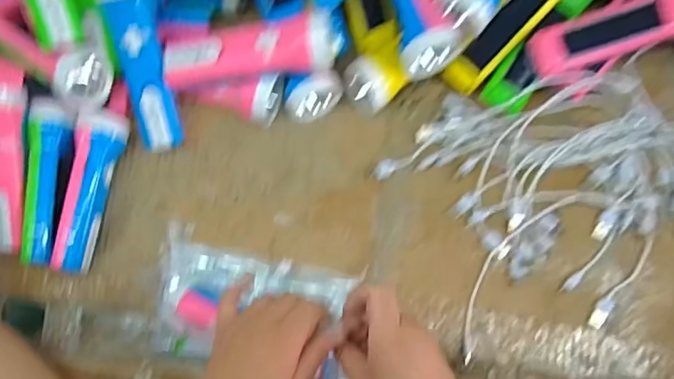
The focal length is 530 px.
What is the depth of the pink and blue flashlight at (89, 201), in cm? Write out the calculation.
Edges: (106, 109), (75, 273)
Physical size ≈ 17.4 cm
Size in the image = √((106 − 75)² + (273 − 109)²) = 167 px
Distance = focal length × physical size ÷ size in the image = 530 × 17.4 ÷ 167 = 55.2 cm
